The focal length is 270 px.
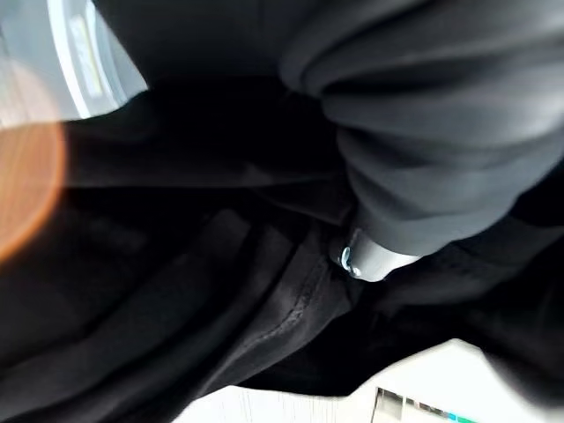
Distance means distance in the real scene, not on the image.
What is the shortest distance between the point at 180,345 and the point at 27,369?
37 millimetres

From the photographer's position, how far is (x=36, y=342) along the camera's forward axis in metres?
0.073

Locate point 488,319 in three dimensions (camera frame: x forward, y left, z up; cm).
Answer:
(14.1, -10.3, -4.7)

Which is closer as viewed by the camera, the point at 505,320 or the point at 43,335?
the point at 43,335

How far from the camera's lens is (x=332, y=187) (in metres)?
0.081

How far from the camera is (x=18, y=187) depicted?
8.6 centimetres

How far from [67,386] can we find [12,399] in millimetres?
11

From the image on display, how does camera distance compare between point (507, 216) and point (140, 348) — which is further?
point (507, 216)

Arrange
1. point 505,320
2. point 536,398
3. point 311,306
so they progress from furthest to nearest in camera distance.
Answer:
point 536,398 → point 505,320 → point 311,306

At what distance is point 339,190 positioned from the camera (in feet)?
0.264

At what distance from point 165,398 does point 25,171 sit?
8.4 centimetres

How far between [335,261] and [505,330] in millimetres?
107

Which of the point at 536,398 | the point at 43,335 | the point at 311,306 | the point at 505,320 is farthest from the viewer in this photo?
the point at 536,398

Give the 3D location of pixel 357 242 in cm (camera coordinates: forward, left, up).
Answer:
(8.0, -2.0, -0.5)

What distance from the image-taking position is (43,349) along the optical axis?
7.3 centimetres

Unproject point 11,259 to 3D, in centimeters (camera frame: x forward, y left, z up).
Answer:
(7.8, 7.9, -0.9)

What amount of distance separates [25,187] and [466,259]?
16.5cm

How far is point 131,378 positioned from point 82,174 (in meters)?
0.067

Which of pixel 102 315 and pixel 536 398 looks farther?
pixel 536 398

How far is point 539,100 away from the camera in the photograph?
3.9 centimetres

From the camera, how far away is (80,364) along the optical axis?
0.075m

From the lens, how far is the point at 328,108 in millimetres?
52

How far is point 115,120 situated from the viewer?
92 mm
